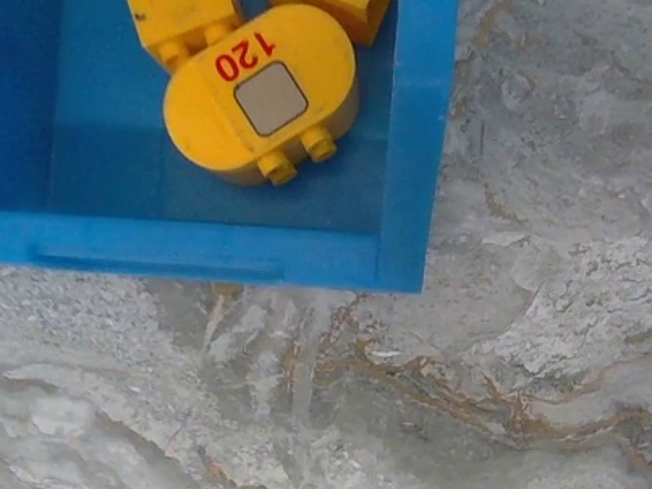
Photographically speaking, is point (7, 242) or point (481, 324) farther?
point (481, 324)

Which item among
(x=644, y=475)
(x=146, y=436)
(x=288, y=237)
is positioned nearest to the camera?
(x=288, y=237)

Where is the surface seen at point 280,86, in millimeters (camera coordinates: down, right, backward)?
(-48, -14, -200)

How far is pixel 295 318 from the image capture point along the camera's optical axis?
22.9cm

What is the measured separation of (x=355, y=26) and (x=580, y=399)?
0.488 ft

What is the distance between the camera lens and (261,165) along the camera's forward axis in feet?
0.67

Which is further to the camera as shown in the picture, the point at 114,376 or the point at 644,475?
the point at 114,376

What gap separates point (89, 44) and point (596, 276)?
20.2cm

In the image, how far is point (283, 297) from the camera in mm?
230

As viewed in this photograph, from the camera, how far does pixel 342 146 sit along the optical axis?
0.23 meters

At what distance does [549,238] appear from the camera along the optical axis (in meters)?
0.22

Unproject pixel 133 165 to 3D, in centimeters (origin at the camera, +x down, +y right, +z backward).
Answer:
(-2.8, -7.1, -23.7)

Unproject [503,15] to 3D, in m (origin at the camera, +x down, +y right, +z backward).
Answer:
(-0.081, 0.063, -0.230)

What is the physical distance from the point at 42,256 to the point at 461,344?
13.9cm

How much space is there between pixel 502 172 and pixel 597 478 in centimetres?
11.3

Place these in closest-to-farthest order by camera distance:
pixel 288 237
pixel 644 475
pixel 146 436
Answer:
pixel 288 237 → pixel 644 475 → pixel 146 436

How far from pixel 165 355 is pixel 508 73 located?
161 millimetres

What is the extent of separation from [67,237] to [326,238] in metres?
0.07

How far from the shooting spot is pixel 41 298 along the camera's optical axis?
0.790 feet

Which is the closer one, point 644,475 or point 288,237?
point 288,237

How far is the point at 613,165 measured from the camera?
221 millimetres

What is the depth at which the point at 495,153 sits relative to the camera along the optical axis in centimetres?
22.6

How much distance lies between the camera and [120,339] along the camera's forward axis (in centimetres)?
23.6
